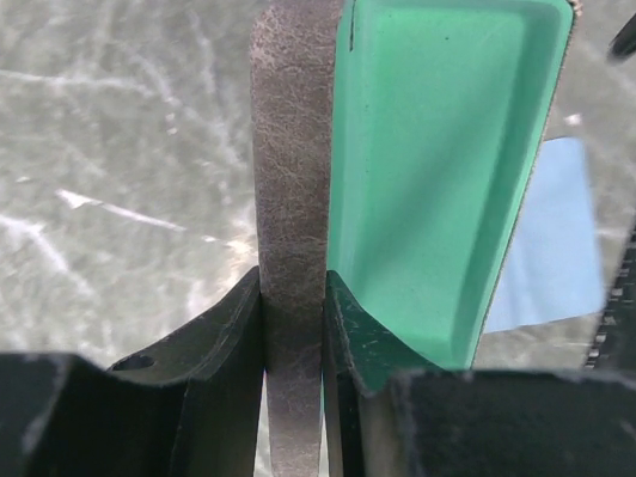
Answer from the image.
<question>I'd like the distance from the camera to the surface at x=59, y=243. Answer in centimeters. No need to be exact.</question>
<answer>Maybe 35 centimeters.</answer>
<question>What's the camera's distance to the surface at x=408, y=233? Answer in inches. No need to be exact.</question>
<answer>Depth: 8 inches.</answer>
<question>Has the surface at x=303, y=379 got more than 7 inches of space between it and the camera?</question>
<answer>No</answer>
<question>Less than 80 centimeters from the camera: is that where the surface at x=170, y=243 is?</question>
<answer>Yes</answer>
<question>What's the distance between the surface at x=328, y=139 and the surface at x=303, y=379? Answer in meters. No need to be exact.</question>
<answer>Roughly 0.07 meters in a straight line.</answer>
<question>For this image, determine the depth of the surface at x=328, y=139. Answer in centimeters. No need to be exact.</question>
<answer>Its depth is about 9 centimeters.</answer>
